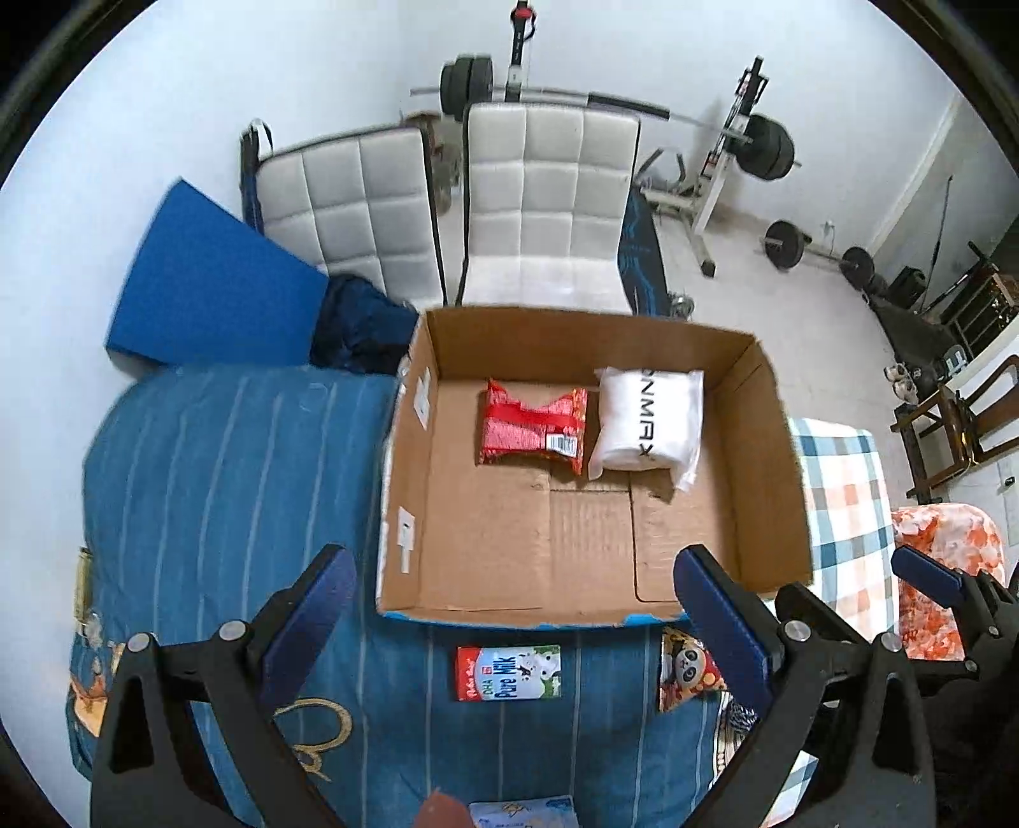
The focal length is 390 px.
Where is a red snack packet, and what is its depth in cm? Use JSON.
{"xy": [531, 427], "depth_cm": 36.2}
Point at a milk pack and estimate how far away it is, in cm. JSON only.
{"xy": [507, 672], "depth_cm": 28.1}
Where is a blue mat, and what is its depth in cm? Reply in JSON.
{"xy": [204, 293], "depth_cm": 46.4}
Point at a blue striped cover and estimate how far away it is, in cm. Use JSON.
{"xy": [209, 496], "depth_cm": 33.2}
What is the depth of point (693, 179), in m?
1.575
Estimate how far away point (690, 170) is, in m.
1.534
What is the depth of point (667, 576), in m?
0.341
